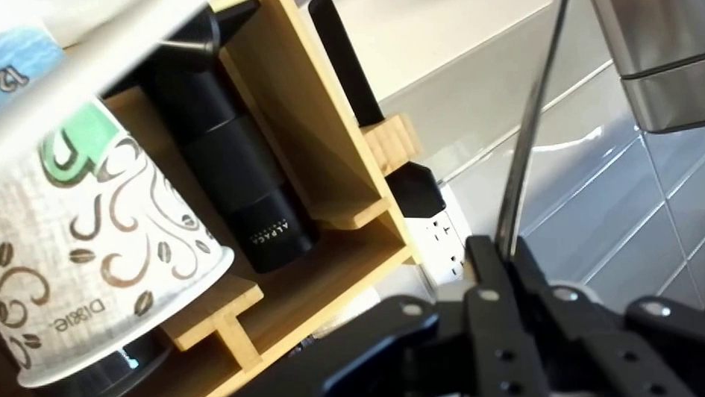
Please identify which of the spot at pixel 29,158 and the wooden organiser @ 300,100 is nearest the camera. The nearer one is the spot at pixel 29,158.
Distance of the paper cup @ 98,235 from the lens, in centimetres? The depth is 18.6 cm.
The spot at pixel 55,267 or the spot at pixel 441,298, which one's closer? That's the spot at pixel 55,267.
what depth is the spot at pixel 96,155 at
(in centimetres) 19.3 cm or so.
Find the distance between the spot at pixel 210,64 and the camera. (in centimetres) Somewhere near 28.5 cm.
